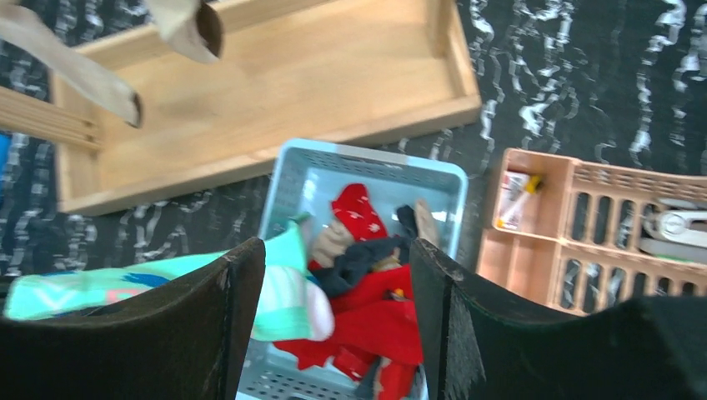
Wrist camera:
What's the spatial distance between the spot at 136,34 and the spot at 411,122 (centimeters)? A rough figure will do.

The straight-line distance between the spot at 136,34 and the spot at 411,122 is 41 cm.

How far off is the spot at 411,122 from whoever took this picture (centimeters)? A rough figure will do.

The spot at 411,122 is at a depth of 42 cm.

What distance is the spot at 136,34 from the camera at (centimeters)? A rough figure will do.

The distance from the camera to the spot at 136,34 is 50 cm.

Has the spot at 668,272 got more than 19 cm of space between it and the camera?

yes

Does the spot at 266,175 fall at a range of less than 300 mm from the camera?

no

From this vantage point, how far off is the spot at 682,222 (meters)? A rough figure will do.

The spot at 682,222 sits 0.38 m from the camera.

